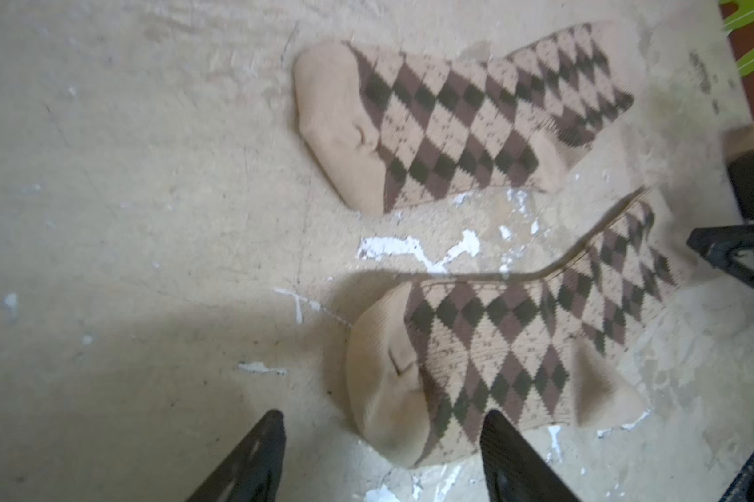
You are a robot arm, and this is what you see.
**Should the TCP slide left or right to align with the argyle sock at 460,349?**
right

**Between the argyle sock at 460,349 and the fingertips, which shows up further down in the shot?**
the fingertips

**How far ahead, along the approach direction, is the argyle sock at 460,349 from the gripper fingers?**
4.4 cm

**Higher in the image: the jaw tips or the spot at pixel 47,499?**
the jaw tips

